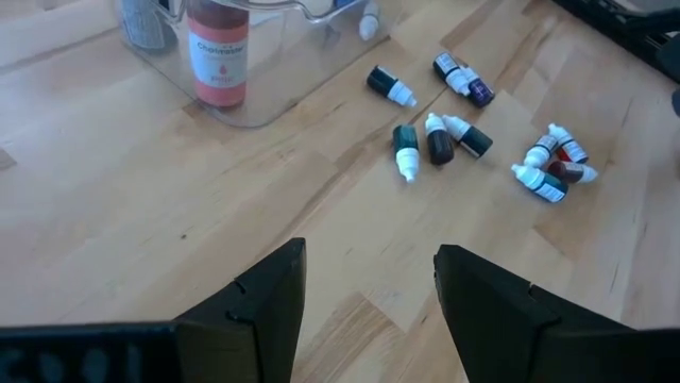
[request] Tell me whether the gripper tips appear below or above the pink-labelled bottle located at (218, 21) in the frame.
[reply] below
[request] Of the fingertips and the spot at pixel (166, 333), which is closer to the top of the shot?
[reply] the fingertips
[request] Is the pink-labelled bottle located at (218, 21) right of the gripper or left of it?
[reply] left
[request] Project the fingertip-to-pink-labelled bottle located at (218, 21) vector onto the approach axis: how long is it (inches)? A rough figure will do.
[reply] 5 inches
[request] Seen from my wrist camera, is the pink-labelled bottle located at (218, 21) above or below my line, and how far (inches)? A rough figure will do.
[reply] up by 3 inches
